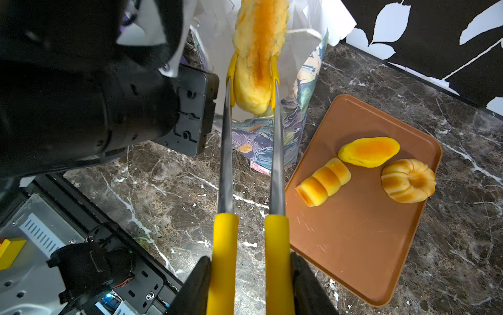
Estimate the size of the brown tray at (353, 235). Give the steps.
Physical span ≈ 38.0 cm
Edges: (323, 271), (400, 121)
Apparent span = sqrt((400 - 323)^2 + (271 - 121)^2) = 169 px
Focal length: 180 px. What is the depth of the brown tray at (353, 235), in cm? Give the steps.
Distance from the camera = focal length * physical span / apparent span = 180 * 38.0 / 169 = 40.5 cm
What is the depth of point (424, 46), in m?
0.430
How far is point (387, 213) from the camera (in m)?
0.385
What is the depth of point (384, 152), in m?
0.375
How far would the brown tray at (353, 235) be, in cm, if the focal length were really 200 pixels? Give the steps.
Distance from the camera = focal length * physical span / apparent span = 200 * 38.0 / 169 = 45.0 cm
